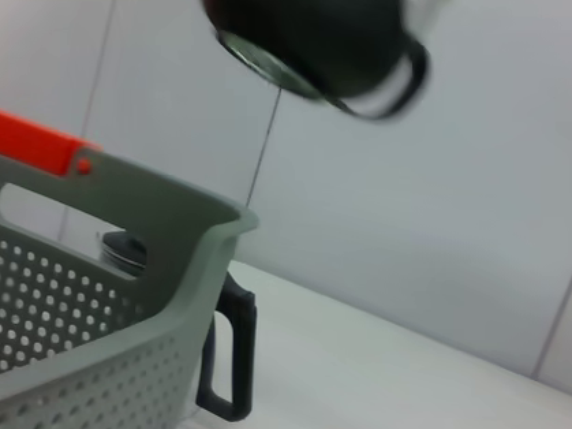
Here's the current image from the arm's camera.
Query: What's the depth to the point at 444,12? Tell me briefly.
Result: From the viewpoint of this photo, the point at 444,12 is 38in away.
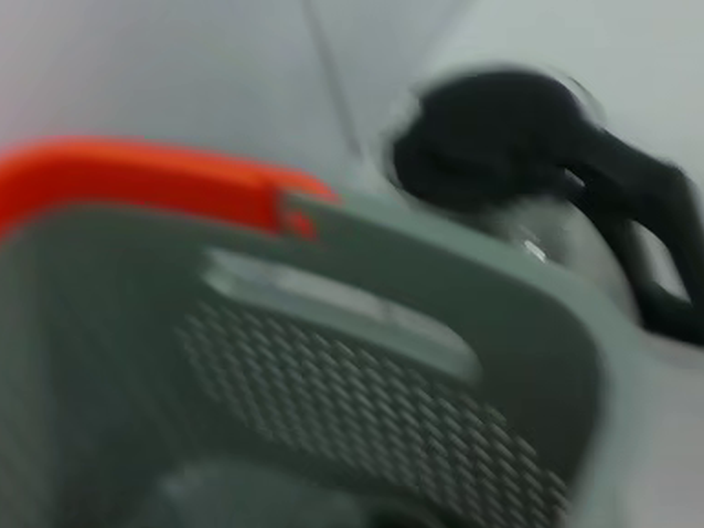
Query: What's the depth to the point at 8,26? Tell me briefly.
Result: From the viewpoint of this photo, the point at 8,26 is 16in away.
